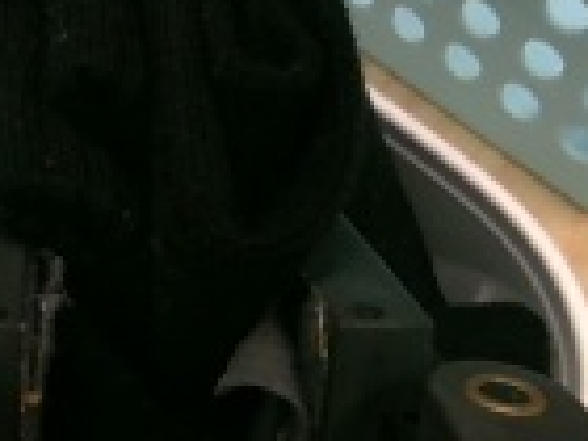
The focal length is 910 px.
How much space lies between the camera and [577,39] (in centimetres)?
19.0

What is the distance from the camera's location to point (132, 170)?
81mm

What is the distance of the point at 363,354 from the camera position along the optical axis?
78 mm

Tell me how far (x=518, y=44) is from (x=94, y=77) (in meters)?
0.141

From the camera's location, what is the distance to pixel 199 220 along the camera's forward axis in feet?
0.255

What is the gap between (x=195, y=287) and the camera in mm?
79

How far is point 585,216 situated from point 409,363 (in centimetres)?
16.0

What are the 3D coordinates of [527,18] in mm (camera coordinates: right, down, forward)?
(44, -40, 194)

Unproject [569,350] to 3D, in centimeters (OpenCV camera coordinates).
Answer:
(3.4, 1.7, 12.9)

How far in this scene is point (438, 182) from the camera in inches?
5.52

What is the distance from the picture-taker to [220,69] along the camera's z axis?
0.265 ft

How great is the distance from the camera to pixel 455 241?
14.5 centimetres
